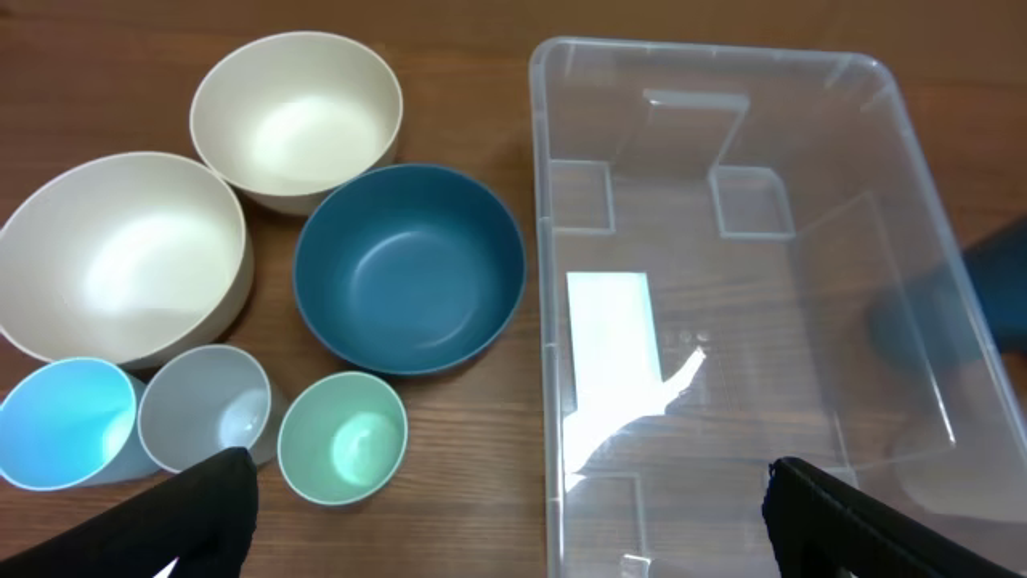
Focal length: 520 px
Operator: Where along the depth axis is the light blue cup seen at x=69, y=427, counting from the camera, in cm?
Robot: 34.7 centimetres
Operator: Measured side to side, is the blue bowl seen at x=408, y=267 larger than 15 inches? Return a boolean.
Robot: false
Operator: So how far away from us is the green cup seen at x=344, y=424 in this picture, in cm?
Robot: 38.9 centimetres
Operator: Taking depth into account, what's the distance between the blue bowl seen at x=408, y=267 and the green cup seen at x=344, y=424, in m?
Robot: 0.138 metres
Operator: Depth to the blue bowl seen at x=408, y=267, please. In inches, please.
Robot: 17.6 inches
